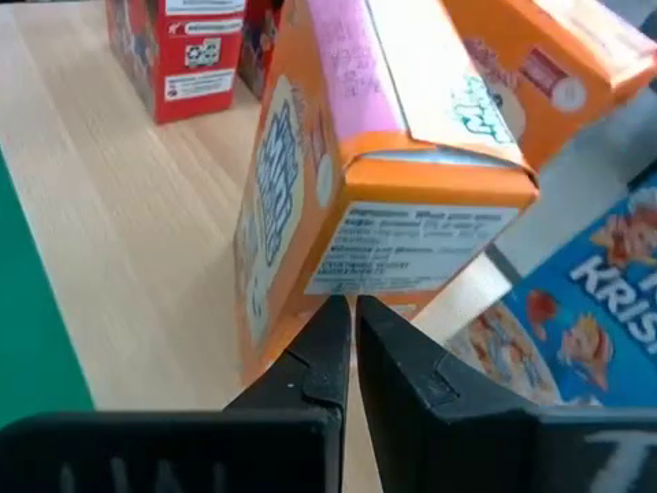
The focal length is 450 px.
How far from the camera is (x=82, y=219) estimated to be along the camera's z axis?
0.614 feet

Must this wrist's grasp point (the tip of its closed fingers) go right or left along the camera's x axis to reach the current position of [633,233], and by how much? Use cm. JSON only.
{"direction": "right", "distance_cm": 7.7}

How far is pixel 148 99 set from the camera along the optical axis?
224 millimetres

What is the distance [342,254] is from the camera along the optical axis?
9.4cm

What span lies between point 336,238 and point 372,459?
0.374 ft

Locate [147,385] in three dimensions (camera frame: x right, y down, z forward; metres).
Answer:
(-0.065, 0.050, 0.159)

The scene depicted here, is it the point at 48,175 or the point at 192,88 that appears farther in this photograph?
the point at 192,88

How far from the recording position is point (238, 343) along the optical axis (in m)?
0.176

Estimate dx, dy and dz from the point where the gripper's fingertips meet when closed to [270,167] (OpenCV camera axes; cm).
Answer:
(-2.5, -4.1, 2.1)

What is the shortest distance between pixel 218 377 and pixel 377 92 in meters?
0.124

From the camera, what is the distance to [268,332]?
0.129 metres

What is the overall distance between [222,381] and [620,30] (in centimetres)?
17.8

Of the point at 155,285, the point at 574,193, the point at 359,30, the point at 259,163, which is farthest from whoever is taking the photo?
the point at 574,193

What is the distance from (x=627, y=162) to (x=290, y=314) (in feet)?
8.324

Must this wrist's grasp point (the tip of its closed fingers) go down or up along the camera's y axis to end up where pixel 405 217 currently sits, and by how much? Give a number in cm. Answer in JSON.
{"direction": "up", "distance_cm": 2.4}

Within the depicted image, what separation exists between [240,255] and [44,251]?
78 mm

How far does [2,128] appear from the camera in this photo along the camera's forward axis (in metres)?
0.200

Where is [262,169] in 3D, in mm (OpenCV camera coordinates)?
(-21, -24, 141)

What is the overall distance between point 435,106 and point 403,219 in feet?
0.076

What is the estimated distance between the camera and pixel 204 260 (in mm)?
193

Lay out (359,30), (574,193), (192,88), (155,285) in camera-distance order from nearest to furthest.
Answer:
(359,30), (155,285), (192,88), (574,193)

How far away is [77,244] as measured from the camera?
0.591 feet

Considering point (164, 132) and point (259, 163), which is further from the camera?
point (164, 132)

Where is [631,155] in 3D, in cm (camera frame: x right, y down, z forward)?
(149.3, -44.9, 221.0)

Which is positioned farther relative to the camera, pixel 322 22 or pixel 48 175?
pixel 48 175

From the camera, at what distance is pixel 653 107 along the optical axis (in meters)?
2.546

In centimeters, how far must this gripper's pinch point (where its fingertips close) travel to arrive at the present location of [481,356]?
9.7
